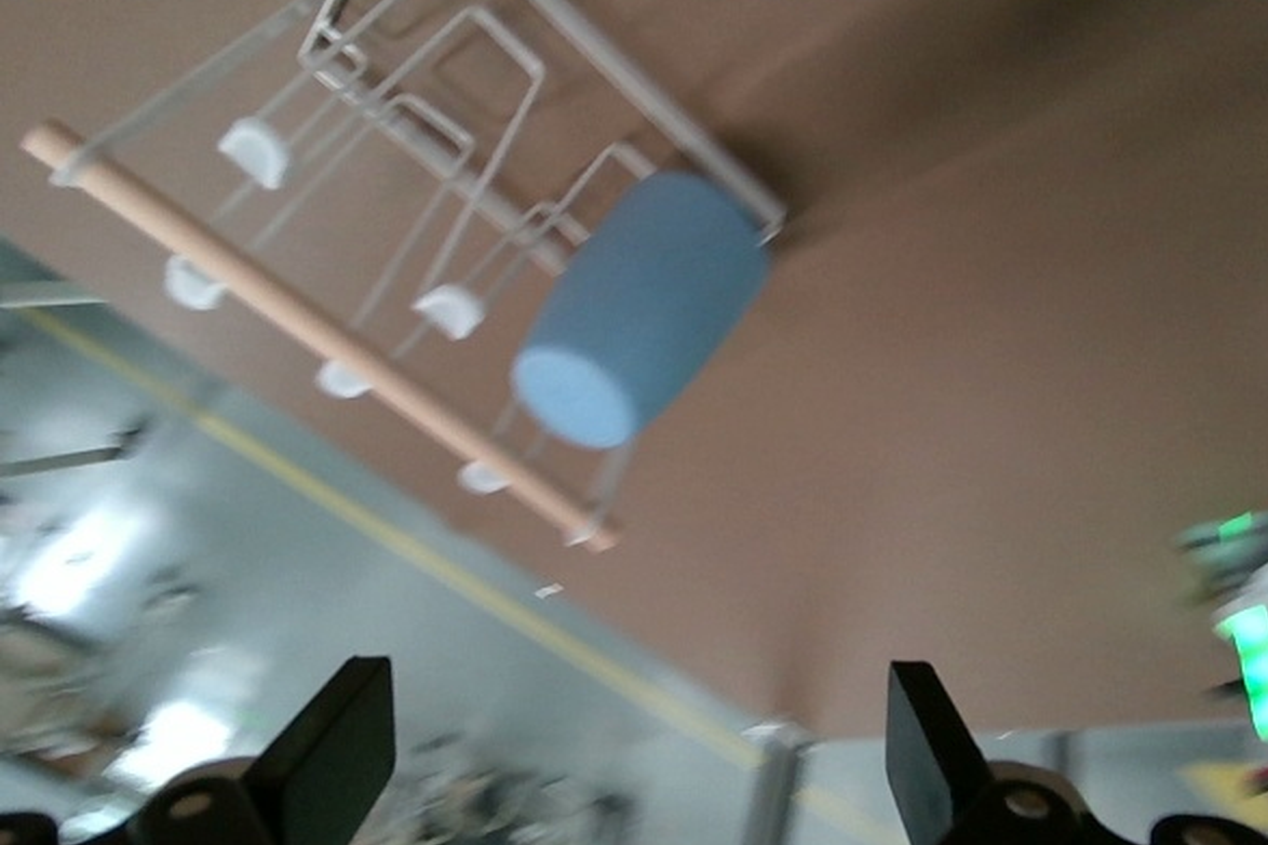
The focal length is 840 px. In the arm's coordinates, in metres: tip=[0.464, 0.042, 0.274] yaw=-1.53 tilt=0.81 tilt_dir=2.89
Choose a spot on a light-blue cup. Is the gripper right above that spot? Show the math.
Light-blue cup: pixel (659, 284)
Where the gripper would land: (862, 18)
Gap right in the image: about -0.054 m
Gap up in the image: about -0.064 m
Image right, in the arm's axes = (cos(yaw), sin(yaw)) = (cos(-1.53), sin(-1.53)) = (0.041, -0.999)
Image up, in the arm's axes = (-sin(yaw), cos(yaw)) = (0.999, 0.041)
Move = gap right * image right + gap up * image up = -0.054 * (0.041, -0.999) + (-0.064) * (0.999, 0.041) = (-0.066, 0.051) m
Target = tip + move = (0.464, 0.042) + (-0.066, 0.051) = (0.398, 0.093) m
Length of the move = sqrt((-0.066)^2 + 0.051^2) = 0.083 m
Lined up (within 0.02 m)? 0.083 >= 0.02, so no
